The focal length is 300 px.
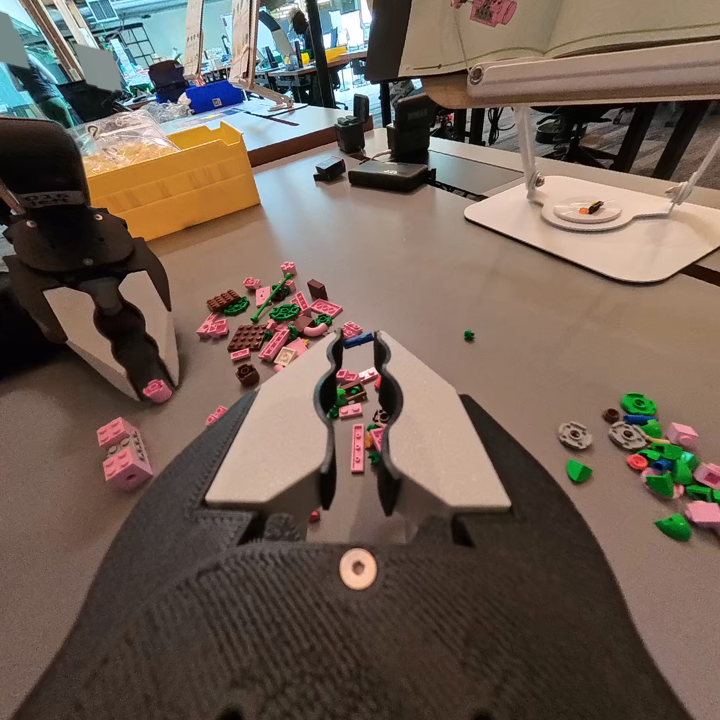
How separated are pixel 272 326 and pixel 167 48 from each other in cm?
687.3

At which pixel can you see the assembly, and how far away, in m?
(123, 452), 0.195 m

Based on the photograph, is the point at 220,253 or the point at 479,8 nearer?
the point at 479,8

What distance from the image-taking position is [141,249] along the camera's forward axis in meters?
0.262

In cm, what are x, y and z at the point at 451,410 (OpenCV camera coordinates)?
(2.6, 1.5, 8.7)

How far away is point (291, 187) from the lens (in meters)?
0.577

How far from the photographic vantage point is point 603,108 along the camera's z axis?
1.607 meters

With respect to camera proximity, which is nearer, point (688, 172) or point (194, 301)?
point (194, 301)

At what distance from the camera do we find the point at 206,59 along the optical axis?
432.0cm

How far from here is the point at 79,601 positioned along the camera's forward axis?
160mm

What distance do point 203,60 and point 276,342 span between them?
6.309 metres

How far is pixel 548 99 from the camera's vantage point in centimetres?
23.2

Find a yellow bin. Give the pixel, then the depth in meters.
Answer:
(176,187), 0.464 meters

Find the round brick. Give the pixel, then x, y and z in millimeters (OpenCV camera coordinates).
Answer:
(156,390), at (-162, 24, 241)

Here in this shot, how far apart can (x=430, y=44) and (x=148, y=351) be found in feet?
1.275

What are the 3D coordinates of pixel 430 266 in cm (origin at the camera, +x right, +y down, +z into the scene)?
(7.6, -10.1, 32.5)

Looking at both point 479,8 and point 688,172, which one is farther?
point 688,172

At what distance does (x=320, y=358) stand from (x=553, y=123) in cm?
337.1

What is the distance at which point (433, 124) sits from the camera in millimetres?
2675

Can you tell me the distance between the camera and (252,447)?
76 millimetres
